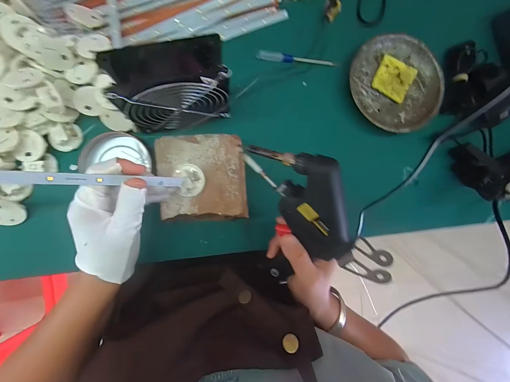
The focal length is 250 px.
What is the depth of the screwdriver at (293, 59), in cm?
36.7
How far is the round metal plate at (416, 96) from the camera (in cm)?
37.4
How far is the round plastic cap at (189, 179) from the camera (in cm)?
28.9
